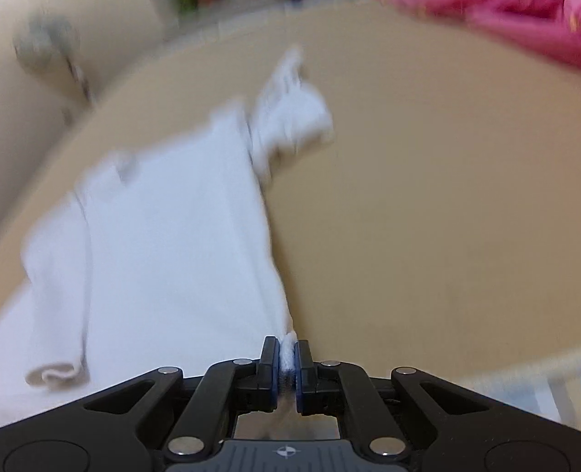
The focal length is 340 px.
Give me the range from the camera to the spot at x=49, y=51. [cm] Tell me briefly.
Answer: I'd say 151.6 cm.
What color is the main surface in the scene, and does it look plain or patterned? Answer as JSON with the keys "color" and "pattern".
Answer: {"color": "tan", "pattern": "plain"}
Determine whether the surface at x=466, y=127 is positioned farther from the camera than the surface at x=530, y=179. (Y/N)
Answer: Y
What distance separates the surface at x=461, y=278 from the spot at x=49, y=51 in cm? Tell me briefly.
Answer: The distance is about 239.9 cm.
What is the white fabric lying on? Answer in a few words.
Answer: A tan surface
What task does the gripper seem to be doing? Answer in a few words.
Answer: Handling or folding white cloth
